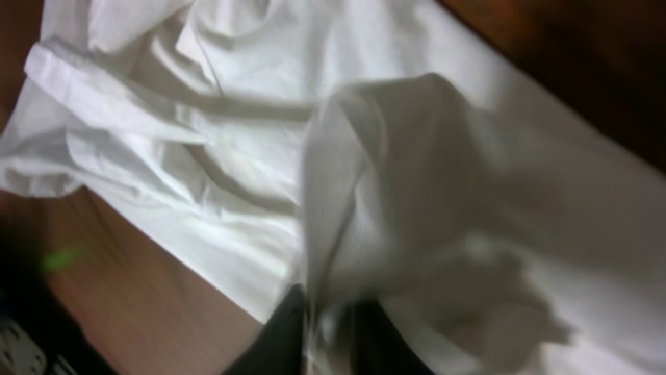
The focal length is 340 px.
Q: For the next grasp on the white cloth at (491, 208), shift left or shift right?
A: right
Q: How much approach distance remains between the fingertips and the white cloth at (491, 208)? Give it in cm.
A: 7.0
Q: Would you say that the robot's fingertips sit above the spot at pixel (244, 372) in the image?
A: yes
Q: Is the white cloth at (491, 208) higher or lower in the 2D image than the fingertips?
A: higher
